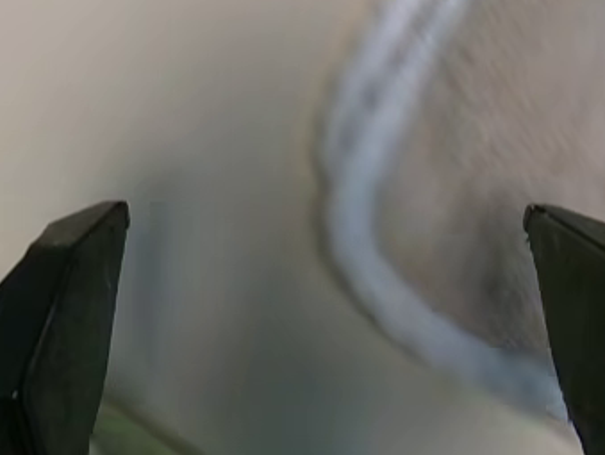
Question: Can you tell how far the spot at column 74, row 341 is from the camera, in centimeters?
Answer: Depth: 9.3 cm.

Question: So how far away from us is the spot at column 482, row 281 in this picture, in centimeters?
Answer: Depth: 16.6 cm.

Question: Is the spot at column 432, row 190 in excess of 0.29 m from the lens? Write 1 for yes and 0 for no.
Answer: 0

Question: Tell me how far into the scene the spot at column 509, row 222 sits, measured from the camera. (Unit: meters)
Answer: Around 0.165 m.

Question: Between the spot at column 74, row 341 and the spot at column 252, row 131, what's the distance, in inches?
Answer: My estimate is 3.7 in.

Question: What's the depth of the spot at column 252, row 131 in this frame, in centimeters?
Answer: That's 17.8 cm.

